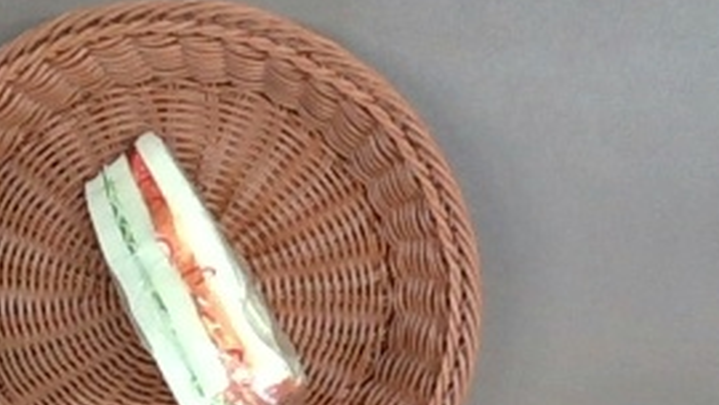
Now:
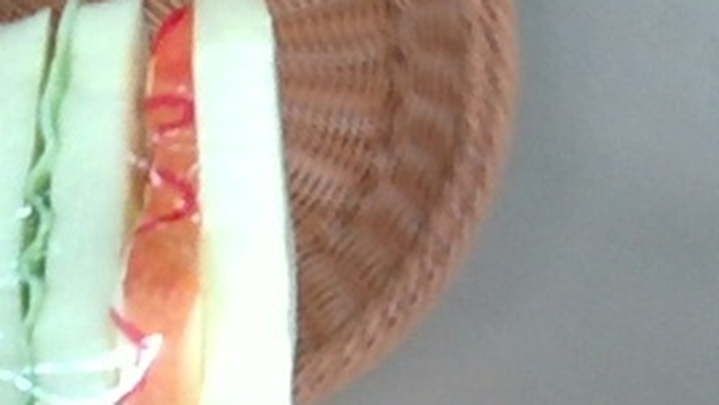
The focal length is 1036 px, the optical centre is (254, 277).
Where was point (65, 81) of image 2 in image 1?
[203, 295]
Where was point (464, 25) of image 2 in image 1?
[414, 180]
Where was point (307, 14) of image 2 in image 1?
[302, 212]
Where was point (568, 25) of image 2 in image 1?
[490, 153]
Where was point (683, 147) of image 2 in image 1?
[610, 208]
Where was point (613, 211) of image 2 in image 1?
[580, 272]
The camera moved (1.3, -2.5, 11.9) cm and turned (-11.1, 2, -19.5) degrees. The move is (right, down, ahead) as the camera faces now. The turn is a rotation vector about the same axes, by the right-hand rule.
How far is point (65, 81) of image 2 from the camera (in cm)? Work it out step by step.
In image 1: (203, 295)
Lens distortion: small
Without the rotation = (203, 295) rotated by (11.1, -2, 19.5) degrees = (197, 71)
Shift in x = 197 - 65 = 132 px
Pixels from centre = 197 - 254 = -57 px
Depth = (focal length * move right - pixels from centre * move ahead) / shift = (1036 * 1.3 - (-57) * 11.9) / 132 = (1346.8 - (-678.3)) / 132 = 2025.1 / 132 = 15.3 cm
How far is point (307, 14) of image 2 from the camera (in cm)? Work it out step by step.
In image 1: (302, 212)
Lens distortion: small
Without the rotation = (302, 212) rotated by (11.1, -2, 19.5) degrees = (321, 24)
Shift in x = 321 - 307 = 14 px
Pixels from centre = 321 - 254 = 67 px
Depth = (focal length * move right - pixels from centre * move ahead) / shift = (1036 * 1.3 - 67 * 11.9) / 14 = (1346.8 - 797.3) / 14 = 549.5 / 14 = 39.2 cm
